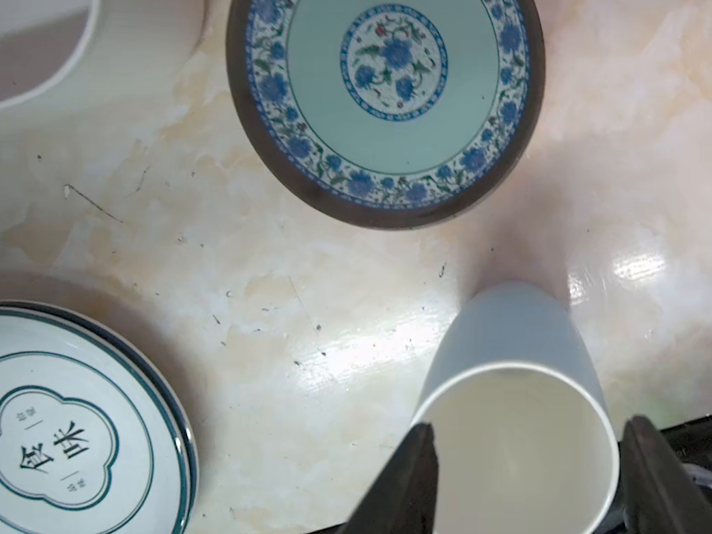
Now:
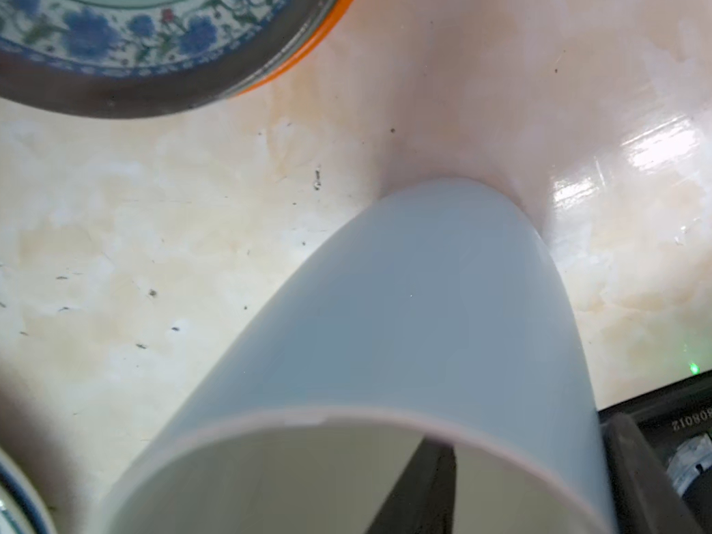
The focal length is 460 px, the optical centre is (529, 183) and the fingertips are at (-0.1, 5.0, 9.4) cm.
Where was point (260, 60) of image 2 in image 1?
[450, 211]
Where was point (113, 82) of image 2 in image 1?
[370, 210]
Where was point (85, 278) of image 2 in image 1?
[279, 312]
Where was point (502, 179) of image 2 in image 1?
[549, 285]
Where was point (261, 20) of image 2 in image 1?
[453, 191]
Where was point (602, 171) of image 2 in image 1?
[606, 289]
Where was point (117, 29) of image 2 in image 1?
[375, 182]
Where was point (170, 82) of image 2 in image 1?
[399, 214]
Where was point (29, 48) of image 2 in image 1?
[332, 186]
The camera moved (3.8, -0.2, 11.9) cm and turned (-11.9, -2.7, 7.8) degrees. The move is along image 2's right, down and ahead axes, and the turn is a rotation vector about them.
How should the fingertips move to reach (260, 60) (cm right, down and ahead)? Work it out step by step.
In image 1: (450, 211)
Lens distortion: small
Corrected for the turn = (450, 211) rotated by (11.9, 2.7, -7.8) degrees = (470, 124)
Shift in x = 470 - 260 = 210 px
Pixels from centre = 470 - 529 = -59 px
Depth = (focal length · move right - pixels from centre · move ahead) / shift = (460 · 3.8 - (-59) · 11.9) / 210 = (1748 - (-702.1)) / 210 = 2450.1 / 210 = 11.7 cm
Right of the camera ≈ -6.8 cm
Down from the camera ≈ -2.9 cm
From the fingertips = (right, down, depth) - fingertips = (-6.8, -2.9, 11.7) - (-0.1, 5.0, 9.4) = (-6.7, -7.9, 2.3) cm
Between the fingers? no
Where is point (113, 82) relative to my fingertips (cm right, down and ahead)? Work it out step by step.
In image 1: (370, 210)
Lens distortion: small
Corrected for the turn = (370, 210) rotated by (11.9, 2.7, -7.8) degrees = (392, 134)
Shift in x = 392 - 113 = 279 px
Pixels from centre = 392 - 529 = -137 px
Depth = (focal length · move right - pixels from centre · move ahead) / shift = (460 · 3.8 - (-137) · 11.9) / 279 = (1748 - (-1630.3)) / 279 = 3378.3 / 279 = 12.1 cm
Right of the camera ≈ -10.9 cm
Down from the camera ≈ -2.5 cm
From the fingertips = (right, down, depth) - fingertips = (-10.9, -2.5, 12.1) - (-0.1, 5.0, 9.4) = (-10.8, -7.5, 2.7) cm
Between the fingers? no
